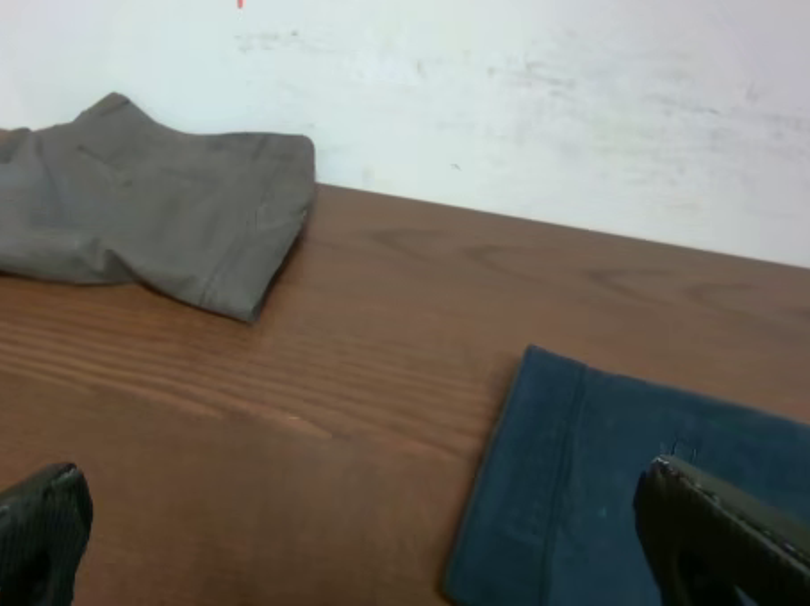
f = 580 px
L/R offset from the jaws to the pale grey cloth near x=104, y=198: left 21 cm
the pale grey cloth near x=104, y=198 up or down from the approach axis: down
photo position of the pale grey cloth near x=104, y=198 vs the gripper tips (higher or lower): higher
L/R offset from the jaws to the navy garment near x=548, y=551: right 9 cm
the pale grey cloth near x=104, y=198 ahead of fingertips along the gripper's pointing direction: 38 cm
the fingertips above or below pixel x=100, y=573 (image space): above
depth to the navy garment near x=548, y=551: 27 cm
